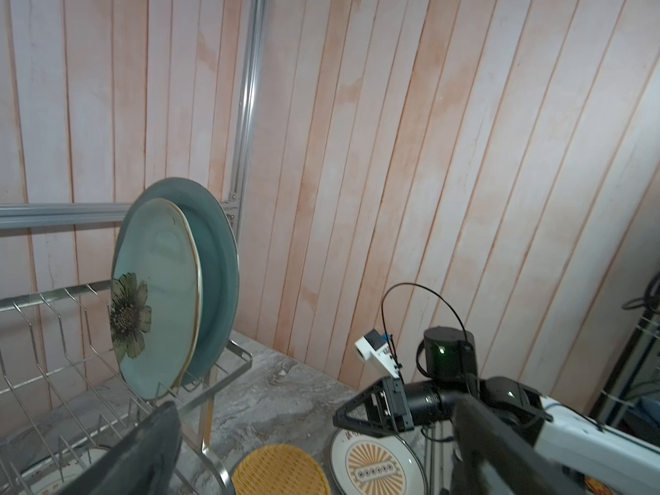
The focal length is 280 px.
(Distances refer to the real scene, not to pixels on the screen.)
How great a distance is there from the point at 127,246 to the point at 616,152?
0.875 m

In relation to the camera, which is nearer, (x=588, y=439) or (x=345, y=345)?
(x=588, y=439)

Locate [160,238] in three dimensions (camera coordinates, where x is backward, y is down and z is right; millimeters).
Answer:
(-292, -9, -184)

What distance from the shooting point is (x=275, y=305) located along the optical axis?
91.9 centimetres

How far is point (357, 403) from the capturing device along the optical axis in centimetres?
38.9

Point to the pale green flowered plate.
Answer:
(160, 300)

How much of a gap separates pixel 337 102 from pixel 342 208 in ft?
0.886

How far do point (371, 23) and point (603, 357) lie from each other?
0.900m

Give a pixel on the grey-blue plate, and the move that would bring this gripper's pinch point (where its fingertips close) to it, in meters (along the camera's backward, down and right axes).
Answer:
[214, 265], offset (-0.176, -0.037, -0.109)

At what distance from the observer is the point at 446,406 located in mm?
407

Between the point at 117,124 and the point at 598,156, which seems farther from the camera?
the point at 598,156

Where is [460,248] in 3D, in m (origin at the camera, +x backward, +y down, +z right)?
(-0.706, 0.003, 0.324)

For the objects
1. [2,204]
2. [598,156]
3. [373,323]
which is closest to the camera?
[2,204]

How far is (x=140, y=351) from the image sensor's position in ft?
0.965

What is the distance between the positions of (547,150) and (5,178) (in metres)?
1.008

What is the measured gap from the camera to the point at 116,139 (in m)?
0.552

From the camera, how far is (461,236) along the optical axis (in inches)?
27.65

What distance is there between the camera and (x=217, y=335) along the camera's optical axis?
0.261 meters

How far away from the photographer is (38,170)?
0.453 metres
